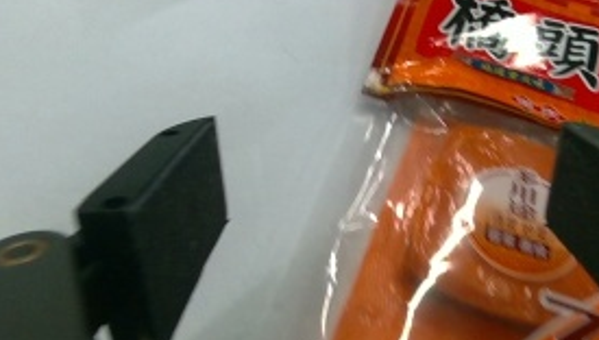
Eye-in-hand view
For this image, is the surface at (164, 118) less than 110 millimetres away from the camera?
no

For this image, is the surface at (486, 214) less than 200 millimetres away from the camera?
yes

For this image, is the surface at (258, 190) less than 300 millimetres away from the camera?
yes

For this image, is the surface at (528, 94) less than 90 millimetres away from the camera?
no

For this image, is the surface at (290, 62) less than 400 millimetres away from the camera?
yes

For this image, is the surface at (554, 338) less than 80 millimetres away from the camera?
no

